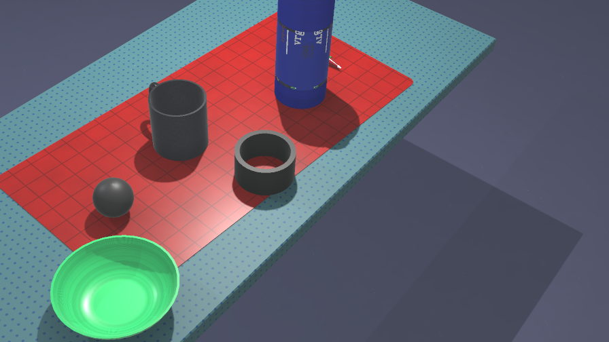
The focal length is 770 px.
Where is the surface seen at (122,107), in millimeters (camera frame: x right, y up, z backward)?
(-299, 104, -1255)

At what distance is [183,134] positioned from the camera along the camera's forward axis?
3.734 ft

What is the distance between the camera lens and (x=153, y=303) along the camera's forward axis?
98.4cm

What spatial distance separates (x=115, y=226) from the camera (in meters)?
1.077

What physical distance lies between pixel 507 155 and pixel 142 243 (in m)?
1.351

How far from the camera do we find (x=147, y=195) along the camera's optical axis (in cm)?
112.3

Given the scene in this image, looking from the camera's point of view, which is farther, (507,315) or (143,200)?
(507,315)

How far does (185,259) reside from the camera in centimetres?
104.4

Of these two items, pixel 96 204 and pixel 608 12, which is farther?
pixel 608 12

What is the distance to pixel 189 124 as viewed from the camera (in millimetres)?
1130

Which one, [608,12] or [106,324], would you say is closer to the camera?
[106,324]

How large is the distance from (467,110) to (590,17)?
725 mm

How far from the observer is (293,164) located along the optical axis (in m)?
1.134

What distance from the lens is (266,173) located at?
1.103 metres

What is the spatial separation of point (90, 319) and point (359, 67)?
0.661m

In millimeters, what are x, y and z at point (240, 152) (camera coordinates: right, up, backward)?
(-96, 28, -1144)

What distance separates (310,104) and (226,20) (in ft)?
0.949
